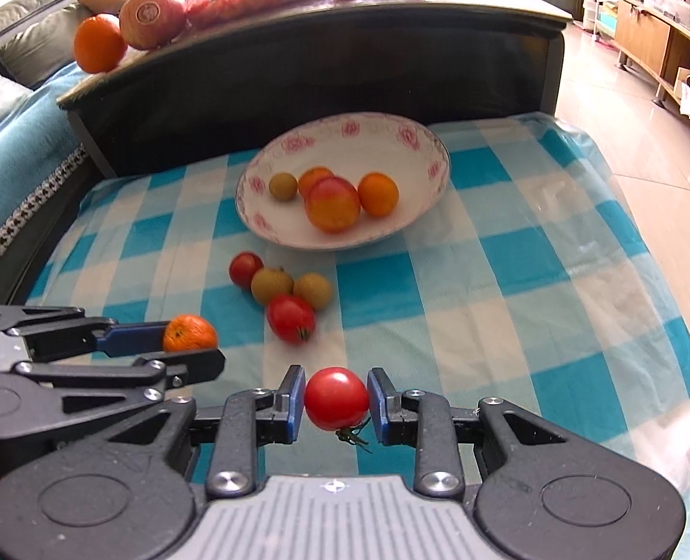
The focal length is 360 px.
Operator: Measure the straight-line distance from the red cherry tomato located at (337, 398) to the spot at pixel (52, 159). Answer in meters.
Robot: I get 0.554 m.
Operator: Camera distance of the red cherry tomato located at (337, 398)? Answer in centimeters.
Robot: The depth is 12.5 cm.
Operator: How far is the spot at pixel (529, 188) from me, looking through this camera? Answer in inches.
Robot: The camera is 10.9 in from the spot at pixel (529, 188).
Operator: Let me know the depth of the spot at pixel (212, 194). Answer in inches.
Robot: 13.8 in or so.
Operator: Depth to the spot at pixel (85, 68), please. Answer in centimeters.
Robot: Depth: 30.9 cm.
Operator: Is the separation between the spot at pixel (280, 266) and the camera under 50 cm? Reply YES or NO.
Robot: YES.
